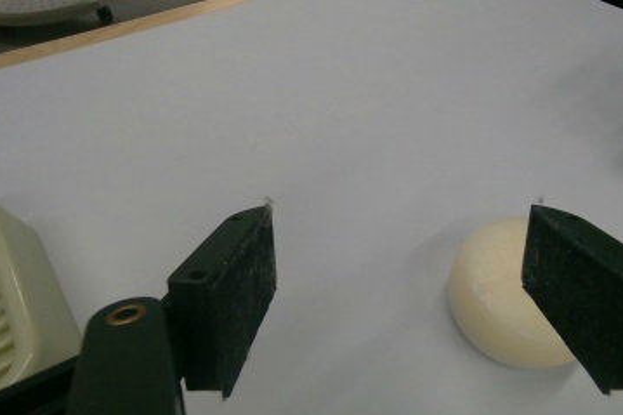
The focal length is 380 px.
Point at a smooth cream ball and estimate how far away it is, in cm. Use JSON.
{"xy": [505, 325], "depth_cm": 15.1}
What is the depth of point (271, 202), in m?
0.223
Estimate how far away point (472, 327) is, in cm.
16.0
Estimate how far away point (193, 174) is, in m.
0.235
